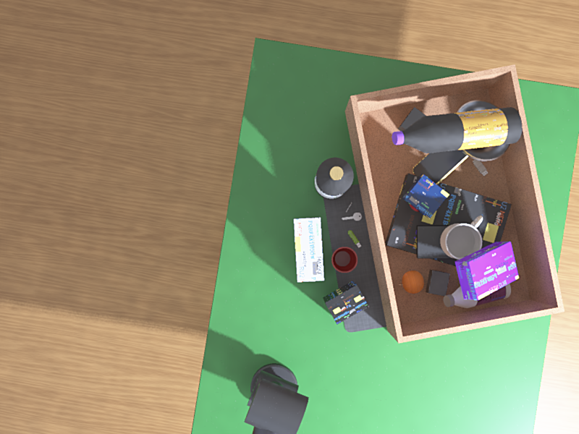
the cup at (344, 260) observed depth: 6.5 ft
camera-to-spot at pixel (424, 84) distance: 5.9 ft
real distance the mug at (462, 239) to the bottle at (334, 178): 1.4 ft
